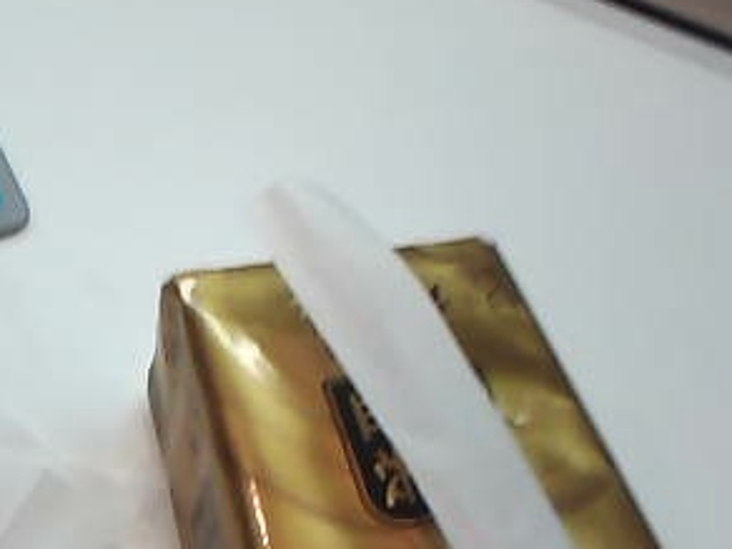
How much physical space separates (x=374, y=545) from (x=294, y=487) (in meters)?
0.022

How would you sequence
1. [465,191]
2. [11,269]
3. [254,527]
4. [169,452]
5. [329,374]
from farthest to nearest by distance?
[465,191]
[11,269]
[169,452]
[329,374]
[254,527]

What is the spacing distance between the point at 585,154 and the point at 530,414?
0.187 meters

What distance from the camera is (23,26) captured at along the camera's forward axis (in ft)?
1.475

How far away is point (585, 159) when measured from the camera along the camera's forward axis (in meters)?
0.448

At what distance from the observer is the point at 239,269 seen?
302mm

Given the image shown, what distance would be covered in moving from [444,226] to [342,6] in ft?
0.438

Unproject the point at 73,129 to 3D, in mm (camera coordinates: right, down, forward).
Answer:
(-108, -54, 414)

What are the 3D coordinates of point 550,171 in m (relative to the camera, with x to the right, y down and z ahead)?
(0.069, -0.039, 0.441)

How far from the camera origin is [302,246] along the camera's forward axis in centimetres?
26.7

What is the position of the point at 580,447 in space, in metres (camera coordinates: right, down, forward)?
(0.051, 0.041, 0.285)

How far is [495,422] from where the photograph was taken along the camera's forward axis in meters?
0.249

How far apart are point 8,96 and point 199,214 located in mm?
93

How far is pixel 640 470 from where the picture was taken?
1.171ft

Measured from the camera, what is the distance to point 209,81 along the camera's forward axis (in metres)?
0.445

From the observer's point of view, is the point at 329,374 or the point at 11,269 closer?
the point at 329,374

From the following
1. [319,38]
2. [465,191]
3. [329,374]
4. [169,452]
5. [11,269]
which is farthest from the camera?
[319,38]

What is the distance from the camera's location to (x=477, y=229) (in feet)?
1.357

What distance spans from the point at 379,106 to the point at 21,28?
149 mm

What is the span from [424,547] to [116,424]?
0.119 m

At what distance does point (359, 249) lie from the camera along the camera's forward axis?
269 millimetres

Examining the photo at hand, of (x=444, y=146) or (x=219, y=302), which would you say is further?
(x=444, y=146)

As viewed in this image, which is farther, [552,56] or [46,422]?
[552,56]
